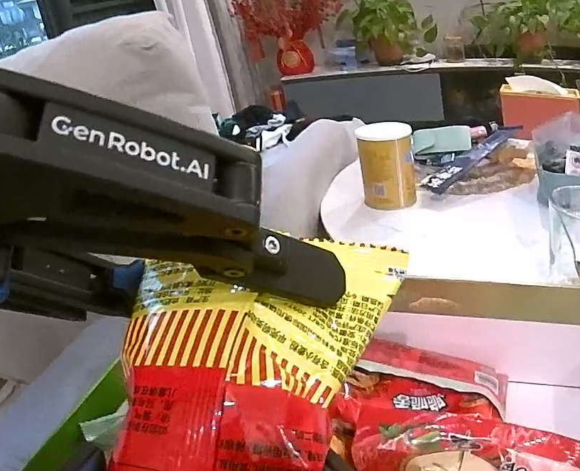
Next: depth of point 169,35 minus depth of point 35,169. Reply in plain English. Answer: The gap is 35.8cm.
Tell which is farther away: point 80,164 or point 263,24. Reply in plain English. Answer: That would be point 263,24.
Which of point 90,126 or point 244,350 is the shorter distance from the camera? Reply in plain English. Answer: Closer: point 90,126
How far back from the lens is point 368,413? Reply in plain English. Answer: The depth is 22.8cm.
What's the as-the-crow-flies distance from point 263,24 to point 169,35? Reply in plain English. Answer: Around 193.2cm.
